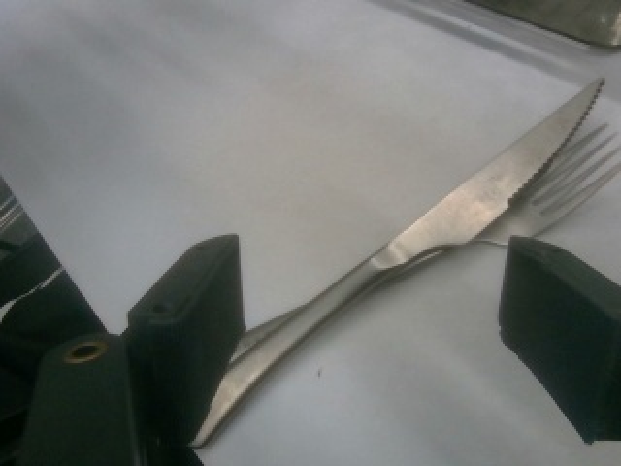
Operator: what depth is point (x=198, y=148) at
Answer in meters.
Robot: 0.246 meters
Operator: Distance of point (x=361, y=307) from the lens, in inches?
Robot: 7.1 inches
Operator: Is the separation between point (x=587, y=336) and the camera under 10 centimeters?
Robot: yes
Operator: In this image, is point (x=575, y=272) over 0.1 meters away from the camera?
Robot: no
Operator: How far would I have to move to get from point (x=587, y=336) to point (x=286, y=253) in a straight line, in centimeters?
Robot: 14.5 centimeters
